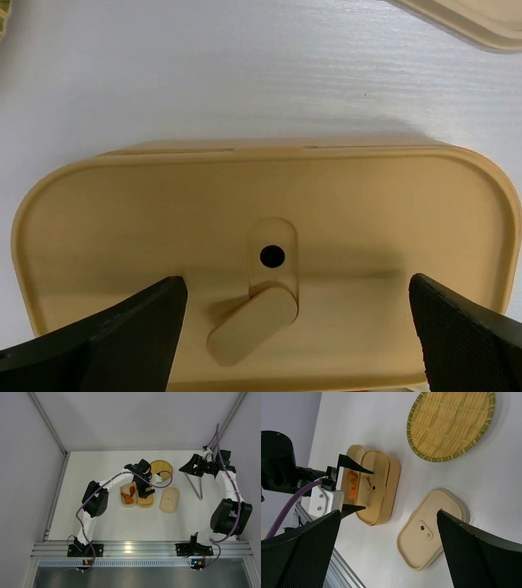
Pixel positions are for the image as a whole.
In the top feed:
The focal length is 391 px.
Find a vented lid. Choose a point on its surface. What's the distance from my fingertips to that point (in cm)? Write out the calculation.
Where the fingertips would meet: at (294, 285), depth ≈ 14.9 cm
Vented lid: at (268, 204), depth ≈ 14.3 cm
Forward = object depth - fingertip depth = 14.3 - 14.9 = -0.6 cm
Right of the fingertips ≈ -1.0 cm
Down from the fingertips ≈ -3.0 cm
Distance = sqrt(forward^2 + right^2 + down^2) = sqrt((-0.6)^2 + (-1.0)^2 + (-3.0)^2) = 3.2 cm
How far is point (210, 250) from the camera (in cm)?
14.9
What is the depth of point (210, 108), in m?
0.176
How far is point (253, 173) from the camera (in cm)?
14.0
